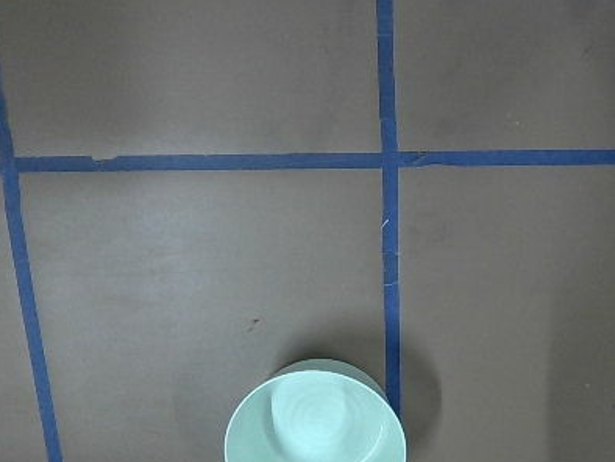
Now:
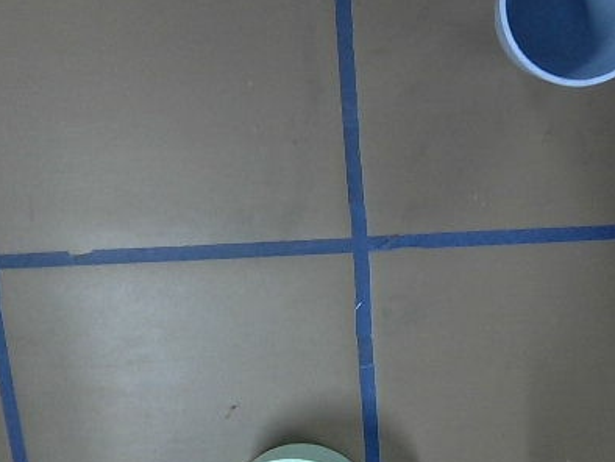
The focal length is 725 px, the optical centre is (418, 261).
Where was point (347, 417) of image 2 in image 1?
[369, 334]
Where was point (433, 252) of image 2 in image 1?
[463, 170]
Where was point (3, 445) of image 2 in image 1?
[23, 352]
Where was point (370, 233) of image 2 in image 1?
[401, 148]
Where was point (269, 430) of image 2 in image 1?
[291, 344]
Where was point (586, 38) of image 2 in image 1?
out of view
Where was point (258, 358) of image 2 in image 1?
[282, 272]
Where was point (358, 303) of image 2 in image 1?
[385, 220]
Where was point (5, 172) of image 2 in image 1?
[28, 71]
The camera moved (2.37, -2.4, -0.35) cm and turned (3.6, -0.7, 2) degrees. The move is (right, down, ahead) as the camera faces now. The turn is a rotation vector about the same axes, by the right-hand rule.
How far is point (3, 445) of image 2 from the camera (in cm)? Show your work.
In image 1: (23, 352)
Lens distortion: small
Without the rotation = (23, 352) rotated by (-3.6, 0.7, -2) degrees = (35, 412)
Disparity in y = 412 - 445 = -33 px
Pixels from centre = 412 - 261 = 151 px
Depth = (focal length · move down - pixels from centre · move ahead) / disparity = (725 · (-2.4) - 151 · (-0.35)) / (-33) = (-1740 - (-52.85)) / (-33) = -1687.15 / (-33) = 51.1 cm
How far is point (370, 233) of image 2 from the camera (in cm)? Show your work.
In image 1: (401, 148)
Lens distortion: small
Without the rotation = (401, 148) rotated by (-3.6, 0.7, -2) degrees = (407, 195)
Disparity in y = 195 - 233 = -38 px
Pixels from centre = 195 - 261 = -66 px
Depth = (focal length · move down - pixels from centre · move ahead) / disparity = (725 · (-2.4) - (-66) · (-0.35)) / (-38) = (-1740 - 23.1) / (-38) = -1763.1 / (-38) = 46.4 cm
